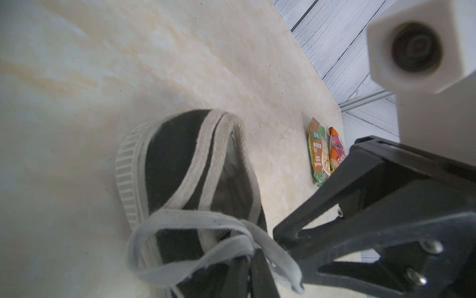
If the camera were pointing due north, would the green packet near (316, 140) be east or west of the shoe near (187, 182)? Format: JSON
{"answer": "east"}
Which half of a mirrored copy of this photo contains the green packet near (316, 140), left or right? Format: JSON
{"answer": "left"}
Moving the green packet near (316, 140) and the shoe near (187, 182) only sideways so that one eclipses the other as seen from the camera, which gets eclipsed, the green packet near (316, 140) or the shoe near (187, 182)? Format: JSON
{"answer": "the green packet"}
